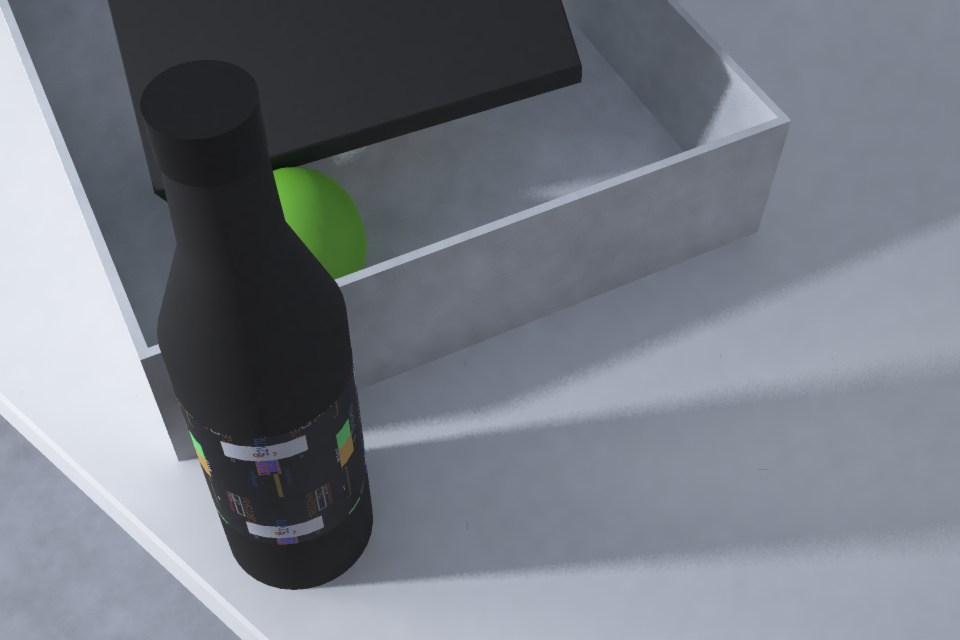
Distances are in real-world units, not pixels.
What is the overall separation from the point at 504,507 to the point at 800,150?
267 millimetres

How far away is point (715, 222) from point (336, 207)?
18.3cm

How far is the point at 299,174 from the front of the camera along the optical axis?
1.667 feet

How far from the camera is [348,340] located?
1.237 ft

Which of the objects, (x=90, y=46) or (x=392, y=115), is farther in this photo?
(x=90, y=46)

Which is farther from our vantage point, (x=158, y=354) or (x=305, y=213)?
(x=305, y=213)

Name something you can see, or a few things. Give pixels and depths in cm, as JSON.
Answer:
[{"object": "bottle", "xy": [255, 338], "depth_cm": 34.0}]

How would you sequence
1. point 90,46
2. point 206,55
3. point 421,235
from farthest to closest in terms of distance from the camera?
1. point 90,46
2. point 421,235
3. point 206,55

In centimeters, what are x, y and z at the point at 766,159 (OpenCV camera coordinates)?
(13.2, -7.4, 53.4)

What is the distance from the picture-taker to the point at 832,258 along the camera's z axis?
57.0 cm

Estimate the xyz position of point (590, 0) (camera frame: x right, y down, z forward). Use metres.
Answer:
(0.062, -0.178, 0.645)

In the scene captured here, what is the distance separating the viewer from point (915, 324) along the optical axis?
54.6 cm

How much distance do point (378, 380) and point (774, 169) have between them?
21.0 centimetres

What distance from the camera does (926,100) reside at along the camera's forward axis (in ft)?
2.102

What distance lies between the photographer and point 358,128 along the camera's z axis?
50.9 centimetres

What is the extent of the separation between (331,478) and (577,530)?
121 mm

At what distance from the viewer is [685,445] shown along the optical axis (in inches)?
19.83

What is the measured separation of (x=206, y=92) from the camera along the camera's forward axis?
0.974 ft
